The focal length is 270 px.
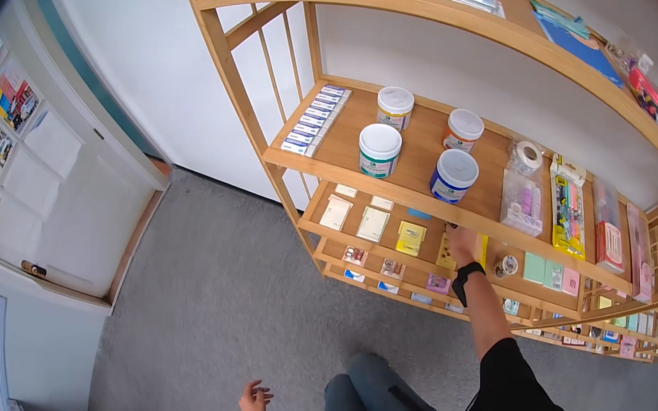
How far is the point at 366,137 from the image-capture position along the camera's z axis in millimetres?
342

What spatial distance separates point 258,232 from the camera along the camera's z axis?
1.399 metres

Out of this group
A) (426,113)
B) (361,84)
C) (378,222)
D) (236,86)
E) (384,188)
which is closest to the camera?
(236,86)

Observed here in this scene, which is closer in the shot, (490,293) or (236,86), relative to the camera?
(236,86)

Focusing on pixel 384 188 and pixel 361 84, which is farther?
pixel 361 84

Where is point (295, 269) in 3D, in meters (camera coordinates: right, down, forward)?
(-0.172, 0.318, 1.307)

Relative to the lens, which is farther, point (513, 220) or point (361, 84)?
point (361, 84)

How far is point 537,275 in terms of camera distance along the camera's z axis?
0.531 meters

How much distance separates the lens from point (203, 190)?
1.579 m

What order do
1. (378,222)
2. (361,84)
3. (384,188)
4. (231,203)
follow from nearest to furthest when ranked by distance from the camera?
(384,188) → (361,84) → (378,222) → (231,203)

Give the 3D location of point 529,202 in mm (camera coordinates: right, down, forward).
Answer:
(304, -9, 323)

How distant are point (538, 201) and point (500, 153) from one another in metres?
0.114

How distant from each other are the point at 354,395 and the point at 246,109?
73.7cm

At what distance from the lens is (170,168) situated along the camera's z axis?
63.54 inches

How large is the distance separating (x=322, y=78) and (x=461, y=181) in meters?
0.338

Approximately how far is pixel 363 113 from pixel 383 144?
0.133m

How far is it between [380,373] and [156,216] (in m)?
1.641

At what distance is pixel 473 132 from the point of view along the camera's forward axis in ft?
1.141

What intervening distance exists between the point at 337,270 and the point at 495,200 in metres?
0.885

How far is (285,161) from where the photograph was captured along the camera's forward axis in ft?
1.335

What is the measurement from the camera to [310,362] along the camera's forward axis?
3.620ft

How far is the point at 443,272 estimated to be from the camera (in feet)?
1.899

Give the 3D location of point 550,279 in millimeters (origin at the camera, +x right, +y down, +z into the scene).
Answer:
(605, 194, 521)
